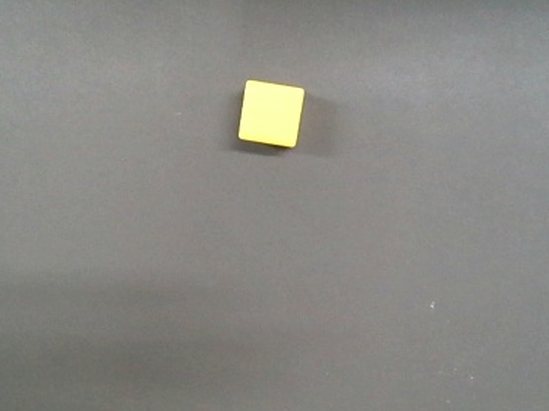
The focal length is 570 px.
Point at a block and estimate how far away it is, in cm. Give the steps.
Position in the image: (270, 113)
Edge pixels: (240, 109), (301, 119)
Span in the image = sqrt((301 - 240)^2 + (119 - 109)^2) = 62 px
Actual span ≈ 5.2 cm
Distance = focal length * actual span / span in the image = 570 * 5.2 / 62 = 47.8 cm
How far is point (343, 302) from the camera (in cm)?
56.2
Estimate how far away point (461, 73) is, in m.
0.513
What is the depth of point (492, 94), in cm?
51.4
